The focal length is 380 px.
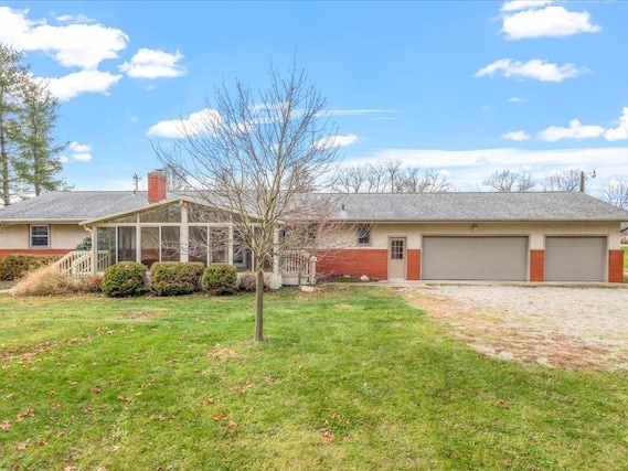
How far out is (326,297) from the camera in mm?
11849

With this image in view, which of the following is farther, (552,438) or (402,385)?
(402,385)

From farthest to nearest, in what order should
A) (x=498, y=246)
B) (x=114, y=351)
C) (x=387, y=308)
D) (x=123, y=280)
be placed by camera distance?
(x=498, y=246), (x=123, y=280), (x=387, y=308), (x=114, y=351)

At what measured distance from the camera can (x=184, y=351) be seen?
652 cm

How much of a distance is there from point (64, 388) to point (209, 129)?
4.83 m

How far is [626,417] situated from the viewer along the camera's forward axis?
4262 millimetres

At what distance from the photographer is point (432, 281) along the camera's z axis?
15791mm

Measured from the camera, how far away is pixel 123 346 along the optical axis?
6.71m

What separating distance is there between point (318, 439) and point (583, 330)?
6.67 m

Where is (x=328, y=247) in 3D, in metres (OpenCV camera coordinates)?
(0.42, 0.35, 10.97)

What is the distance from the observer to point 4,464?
12.5 feet

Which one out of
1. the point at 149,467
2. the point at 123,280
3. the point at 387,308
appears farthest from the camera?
the point at 123,280

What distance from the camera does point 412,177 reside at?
42419 mm

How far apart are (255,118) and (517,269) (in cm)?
1356

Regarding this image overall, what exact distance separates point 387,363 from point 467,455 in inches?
85.9

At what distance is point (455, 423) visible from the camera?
424cm

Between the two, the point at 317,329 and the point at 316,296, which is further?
the point at 316,296

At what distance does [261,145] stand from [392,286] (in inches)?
354

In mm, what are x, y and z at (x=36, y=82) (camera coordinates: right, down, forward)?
(-20688, -11459, 28422)

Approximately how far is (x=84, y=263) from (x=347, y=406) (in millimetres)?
12705

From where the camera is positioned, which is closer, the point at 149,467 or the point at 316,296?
the point at 149,467

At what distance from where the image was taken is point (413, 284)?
15.0 metres

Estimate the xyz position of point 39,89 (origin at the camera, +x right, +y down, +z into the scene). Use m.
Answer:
(-20.59, -10.92, 28.52)
